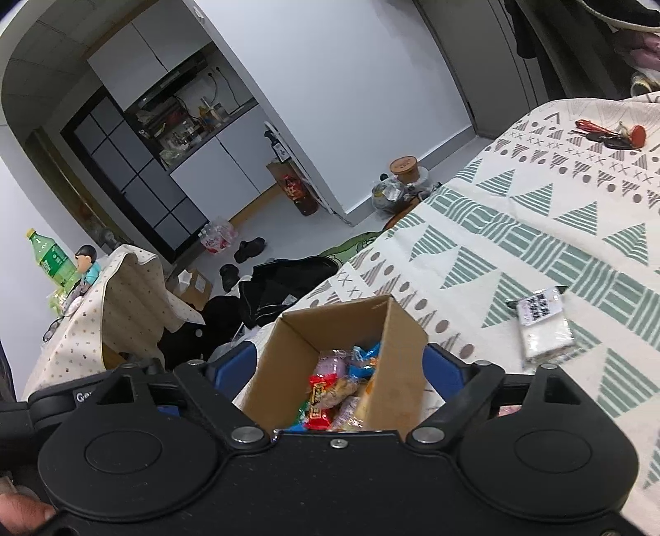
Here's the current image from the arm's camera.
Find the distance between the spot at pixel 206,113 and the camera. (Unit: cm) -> 209.7 centimeters.
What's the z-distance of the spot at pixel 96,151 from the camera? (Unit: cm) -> 206.2 centimeters.
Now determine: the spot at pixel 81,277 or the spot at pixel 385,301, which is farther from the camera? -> The spot at pixel 81,277.
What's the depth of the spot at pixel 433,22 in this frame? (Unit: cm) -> 108.2 centimeters.
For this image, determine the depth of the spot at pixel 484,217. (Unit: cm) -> 40.7 centimeters.
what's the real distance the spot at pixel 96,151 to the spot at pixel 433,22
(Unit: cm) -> 291.5 centimeters.
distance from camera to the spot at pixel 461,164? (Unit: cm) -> 137.5 centimeters.
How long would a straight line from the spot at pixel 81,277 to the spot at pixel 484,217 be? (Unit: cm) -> 78.1 centimeters.
